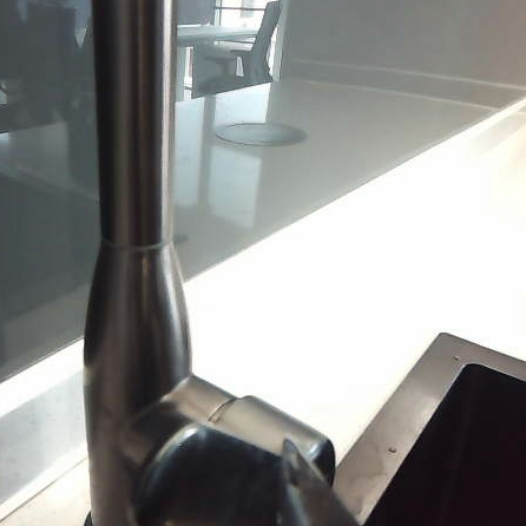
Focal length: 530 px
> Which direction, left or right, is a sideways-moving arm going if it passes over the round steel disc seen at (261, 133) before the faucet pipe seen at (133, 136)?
left
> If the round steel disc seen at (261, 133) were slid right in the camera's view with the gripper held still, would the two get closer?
no
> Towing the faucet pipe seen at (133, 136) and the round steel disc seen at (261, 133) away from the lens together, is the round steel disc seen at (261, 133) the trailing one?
no
